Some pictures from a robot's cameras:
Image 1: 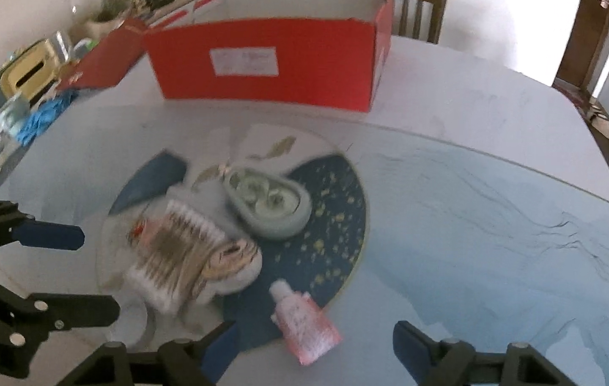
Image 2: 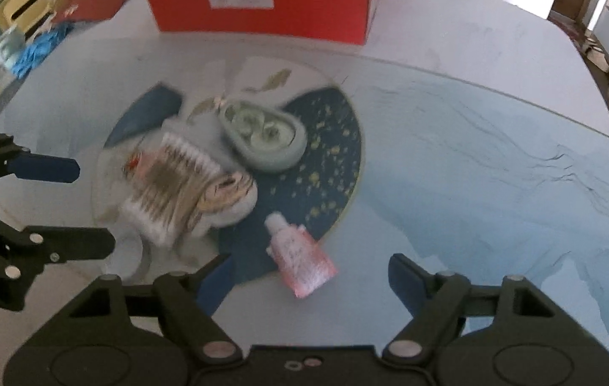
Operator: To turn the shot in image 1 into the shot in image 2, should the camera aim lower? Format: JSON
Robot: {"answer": "yes"}
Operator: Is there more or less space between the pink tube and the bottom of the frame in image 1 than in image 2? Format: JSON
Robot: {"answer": "less"}
